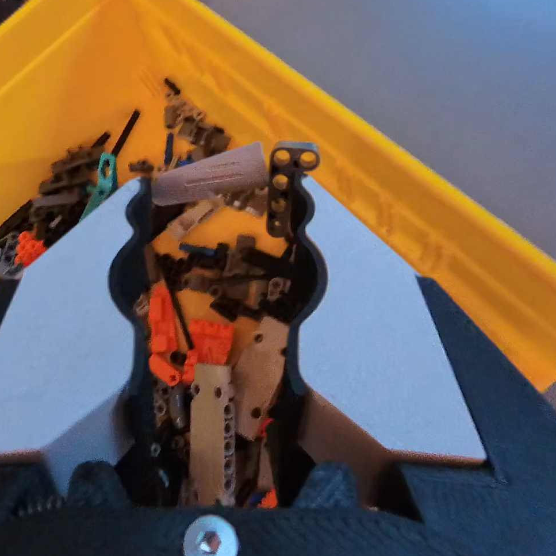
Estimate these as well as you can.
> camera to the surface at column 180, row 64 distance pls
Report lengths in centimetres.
26.8 cm.
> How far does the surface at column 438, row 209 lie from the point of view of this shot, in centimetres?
16.2 cm.
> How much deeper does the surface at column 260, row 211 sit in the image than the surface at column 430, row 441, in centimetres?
20.0 cm.
